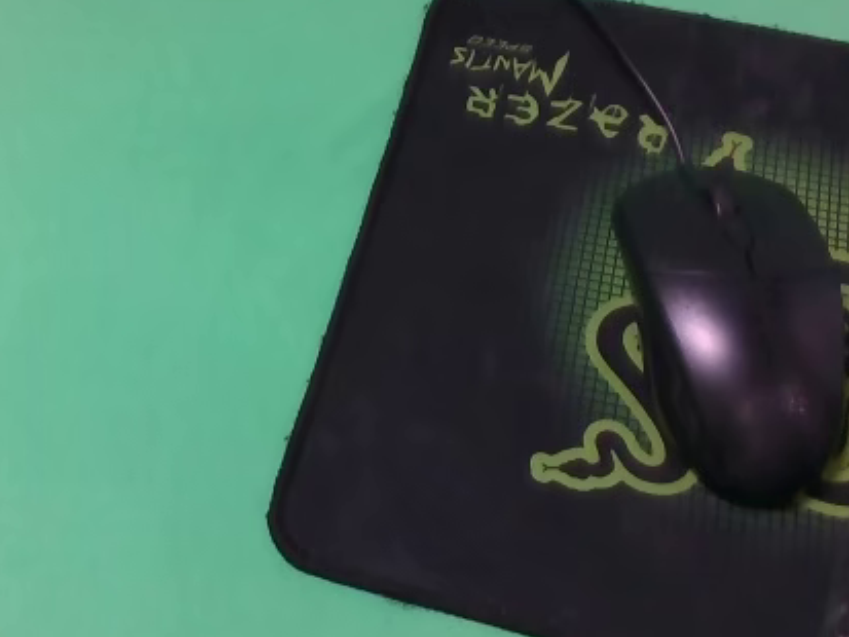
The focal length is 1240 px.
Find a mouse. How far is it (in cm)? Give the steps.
Location: (730, 333)
Edges: (708, 169), (780, 506)
Apparent size = √((780 − 708)² + (506 − 169)²) = 345 px
Actual size ≈ 11.0 cm
Depth = focal length × actual size ÷ apparent size = 1240 × 11.0 ÷ 345 = 39.5 cm
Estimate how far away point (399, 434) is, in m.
0.383
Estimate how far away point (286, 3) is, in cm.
48.5
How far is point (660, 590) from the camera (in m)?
0.355
